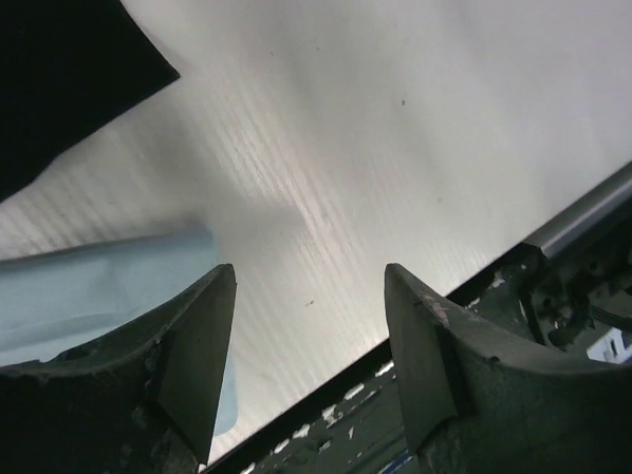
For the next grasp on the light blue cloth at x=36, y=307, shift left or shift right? left
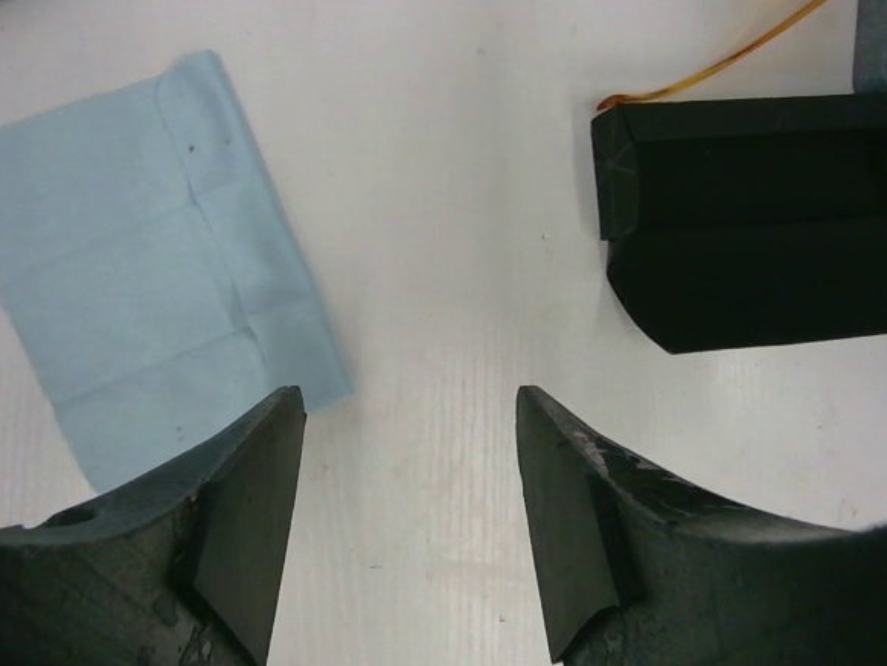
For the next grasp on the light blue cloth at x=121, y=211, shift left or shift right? left
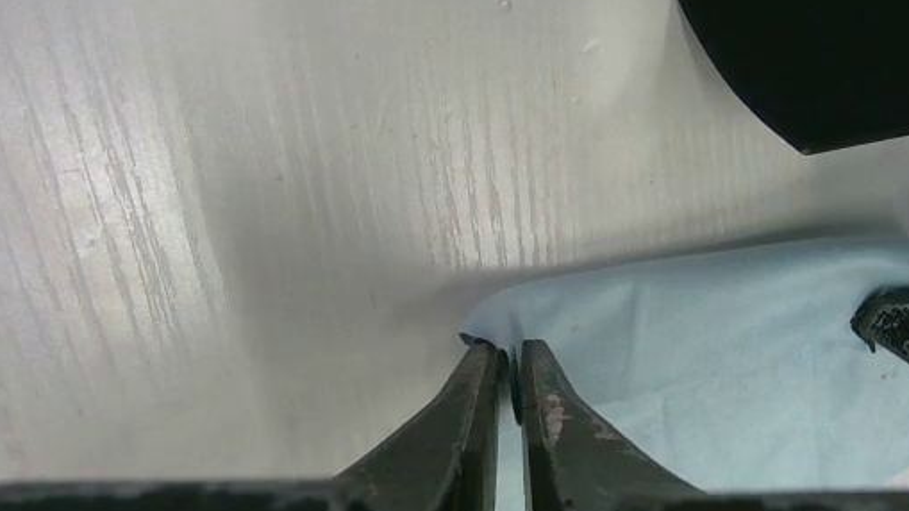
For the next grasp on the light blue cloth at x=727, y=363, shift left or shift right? right
